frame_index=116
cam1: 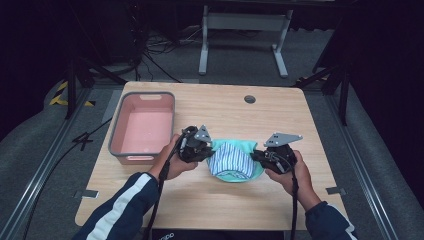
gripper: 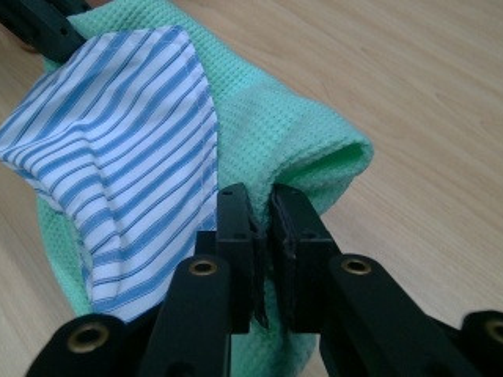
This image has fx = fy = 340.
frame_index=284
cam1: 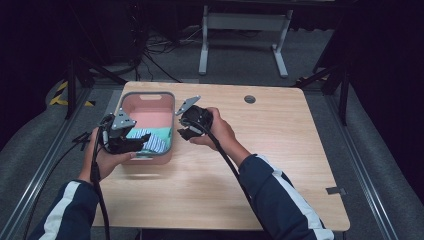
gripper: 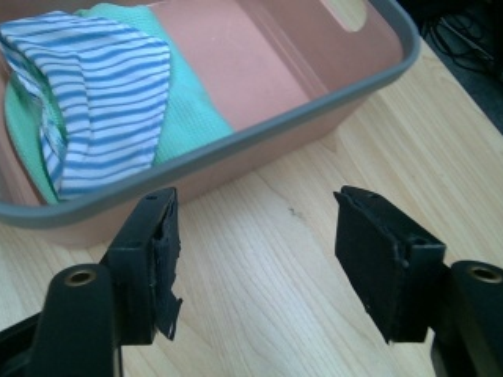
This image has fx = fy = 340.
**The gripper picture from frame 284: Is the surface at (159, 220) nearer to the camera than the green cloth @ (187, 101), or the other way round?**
The surface at (159, 220).

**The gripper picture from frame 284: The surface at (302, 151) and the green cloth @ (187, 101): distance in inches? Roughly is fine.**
~4 inches.

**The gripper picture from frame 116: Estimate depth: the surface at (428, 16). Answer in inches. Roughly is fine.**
~14 inches.

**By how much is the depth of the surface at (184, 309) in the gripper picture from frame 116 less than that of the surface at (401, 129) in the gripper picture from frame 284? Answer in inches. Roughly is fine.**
10 inches.

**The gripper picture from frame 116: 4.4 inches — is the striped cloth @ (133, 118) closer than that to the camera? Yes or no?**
No.

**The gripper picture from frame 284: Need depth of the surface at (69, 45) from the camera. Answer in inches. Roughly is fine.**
~9 inches.

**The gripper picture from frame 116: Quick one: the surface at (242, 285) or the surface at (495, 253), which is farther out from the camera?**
The surface at (495, 253).

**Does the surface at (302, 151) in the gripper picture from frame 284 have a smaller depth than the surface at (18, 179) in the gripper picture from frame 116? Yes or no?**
No.

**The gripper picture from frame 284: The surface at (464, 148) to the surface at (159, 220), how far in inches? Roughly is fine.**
~13 inches.

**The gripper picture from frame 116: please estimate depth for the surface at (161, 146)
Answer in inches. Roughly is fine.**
~5 inches.

